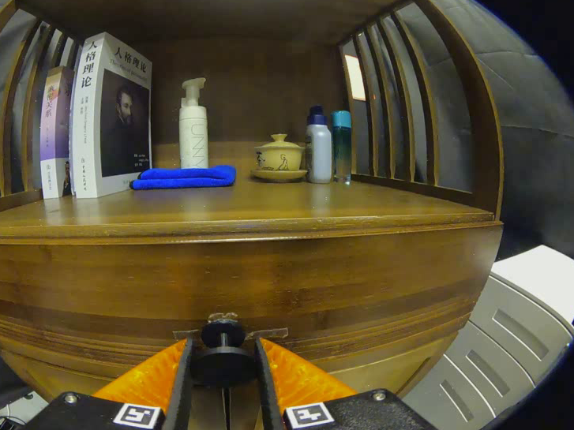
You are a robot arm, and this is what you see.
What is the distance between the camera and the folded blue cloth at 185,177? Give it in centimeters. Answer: 31.4 cm
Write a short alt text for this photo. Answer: A robot gripper faces a wooden shelf holding books, bottles and a small lidded bowl.
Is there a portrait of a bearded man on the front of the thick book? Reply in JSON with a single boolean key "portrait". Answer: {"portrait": true}
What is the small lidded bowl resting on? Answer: The lidded bowl is resting on a saucer.
